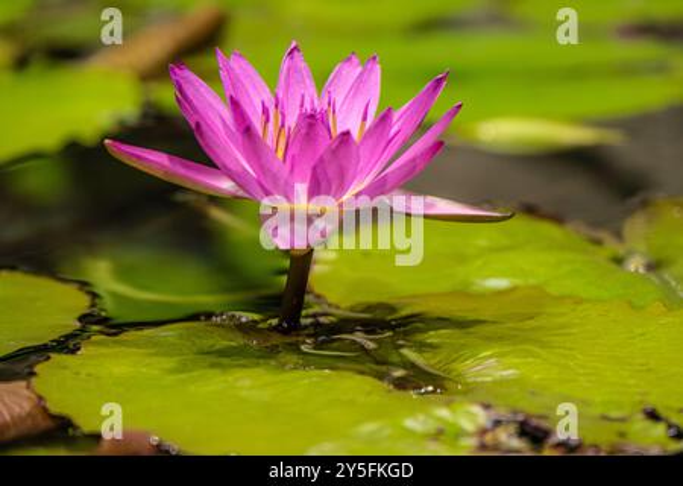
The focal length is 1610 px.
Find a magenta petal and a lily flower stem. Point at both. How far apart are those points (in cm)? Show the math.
Magenta petal: at (175, 169), depth ≈ 48.2 cm
Lily flower stem: at (295, 289), depth ≈ 50.2 cm
Offset in the image plane ≈ 5.1 cm
Depth offset = 50.2 − 48.2 = 2.0 cm
Total distance = √(offset in the image plane² + depth offset²) = √(5.1² + 2.0²) = 5.5 cm
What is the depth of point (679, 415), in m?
0.442
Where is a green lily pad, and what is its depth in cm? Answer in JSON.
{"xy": [245, 398], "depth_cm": 45.3}
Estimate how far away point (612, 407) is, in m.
0.446
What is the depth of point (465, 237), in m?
0.604
